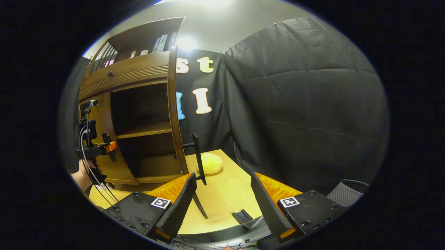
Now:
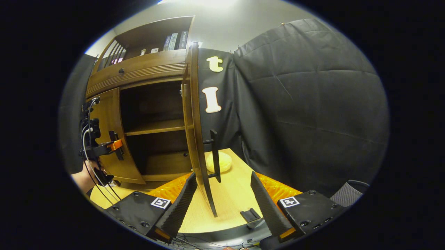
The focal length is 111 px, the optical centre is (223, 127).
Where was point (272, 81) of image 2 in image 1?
[262, 81]
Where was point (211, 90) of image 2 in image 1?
[201, 91]
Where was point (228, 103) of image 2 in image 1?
[218, 104]
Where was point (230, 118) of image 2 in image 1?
[221, 119]
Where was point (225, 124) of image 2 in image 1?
[215, 125]
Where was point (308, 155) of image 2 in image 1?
[300, 155]
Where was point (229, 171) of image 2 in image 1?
[220, 172]
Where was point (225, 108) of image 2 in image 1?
[216, 109]
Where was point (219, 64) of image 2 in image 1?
[209, 65]
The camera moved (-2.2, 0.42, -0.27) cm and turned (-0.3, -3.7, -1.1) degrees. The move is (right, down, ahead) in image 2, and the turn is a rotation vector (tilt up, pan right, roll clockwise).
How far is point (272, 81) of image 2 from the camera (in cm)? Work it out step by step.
Same point in image 1: (262, 81)
Lens distortion: too large to triangulate
Depth by eye ≈ 72.9 cm
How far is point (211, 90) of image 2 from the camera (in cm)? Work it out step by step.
Same point in image 1: (201, 91)
Lens distortion: too large to triangulate
Depth by eye ≈ 116.4 cm
